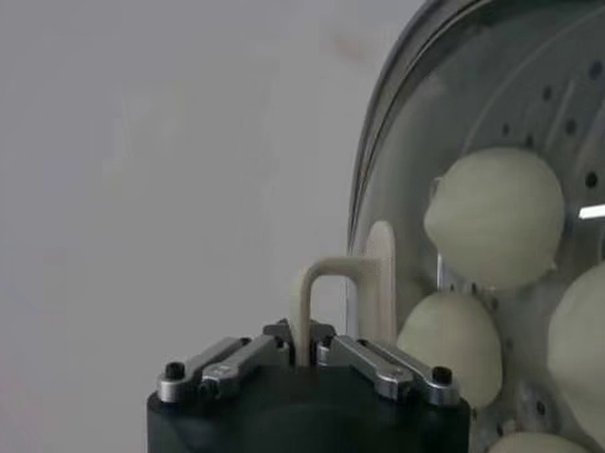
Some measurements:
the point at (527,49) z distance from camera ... 21.6 cm
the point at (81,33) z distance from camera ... 53.7 cm
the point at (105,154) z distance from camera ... 52.7 cm
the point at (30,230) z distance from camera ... 50.6 cm
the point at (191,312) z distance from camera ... 51.5 cm
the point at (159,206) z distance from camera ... 52.8 cm
